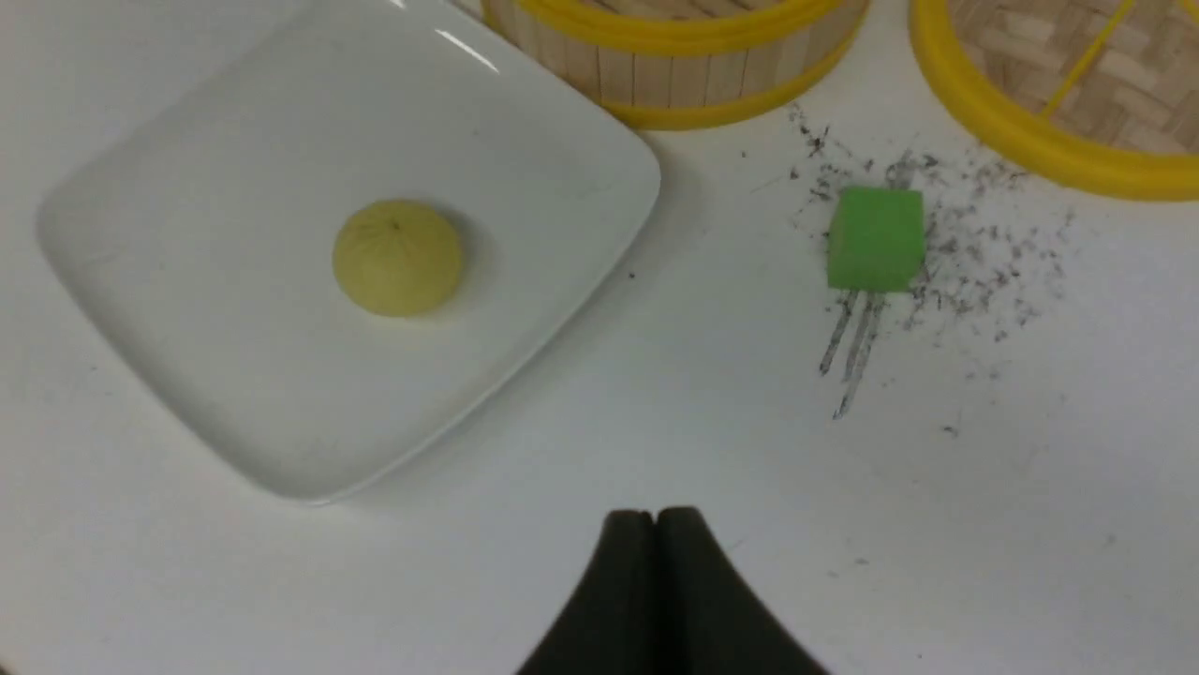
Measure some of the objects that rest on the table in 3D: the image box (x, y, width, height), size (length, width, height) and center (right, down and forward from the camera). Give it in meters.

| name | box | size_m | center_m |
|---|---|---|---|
| green block | [828, 188, 97, 104] | [0.038, 0.035, 0.035] | [0.123, -0.042, 0.388] |

